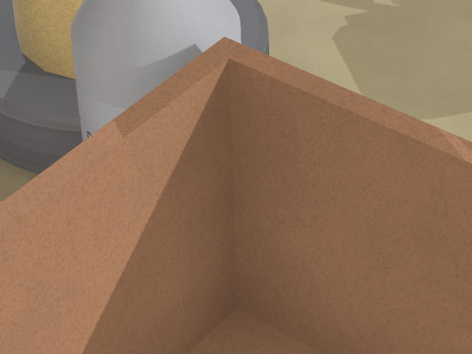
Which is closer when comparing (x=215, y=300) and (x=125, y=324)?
(x=125, y=324)

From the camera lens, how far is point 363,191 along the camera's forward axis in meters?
0.51

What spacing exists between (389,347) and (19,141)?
0.633 ft

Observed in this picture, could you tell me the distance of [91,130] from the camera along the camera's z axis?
55.5 cm

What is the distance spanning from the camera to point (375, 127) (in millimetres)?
485

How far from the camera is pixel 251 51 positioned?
1.690 feet

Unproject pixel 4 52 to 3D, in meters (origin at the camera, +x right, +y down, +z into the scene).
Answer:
(-0.101, -0.054, 0.666)

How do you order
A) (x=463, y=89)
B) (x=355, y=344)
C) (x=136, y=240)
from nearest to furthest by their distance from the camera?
(x=136, y=240), (x=355, y=344), (x=463, y=89)

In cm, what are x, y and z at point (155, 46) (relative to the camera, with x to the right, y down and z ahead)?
(-2.7, -4.4, 52.3)

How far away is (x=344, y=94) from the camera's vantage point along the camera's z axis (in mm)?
495

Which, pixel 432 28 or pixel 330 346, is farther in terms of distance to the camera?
pixel 432 28

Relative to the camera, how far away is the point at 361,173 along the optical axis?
501 mm

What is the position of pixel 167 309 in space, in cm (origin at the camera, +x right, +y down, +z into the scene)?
(-2.4, 4.7, 54.4)

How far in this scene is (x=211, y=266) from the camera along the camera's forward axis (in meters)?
0.56

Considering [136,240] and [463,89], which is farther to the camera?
[463,89]

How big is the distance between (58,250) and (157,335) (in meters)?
0.08

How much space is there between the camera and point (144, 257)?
1.699 feet

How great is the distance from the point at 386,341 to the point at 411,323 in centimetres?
1.8

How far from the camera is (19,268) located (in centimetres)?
46.2

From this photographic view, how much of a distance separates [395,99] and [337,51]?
0.05 metres

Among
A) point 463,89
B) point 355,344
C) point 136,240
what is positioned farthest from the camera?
point 463,89

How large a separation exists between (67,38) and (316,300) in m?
0.17

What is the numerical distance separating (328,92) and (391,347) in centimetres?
10.1
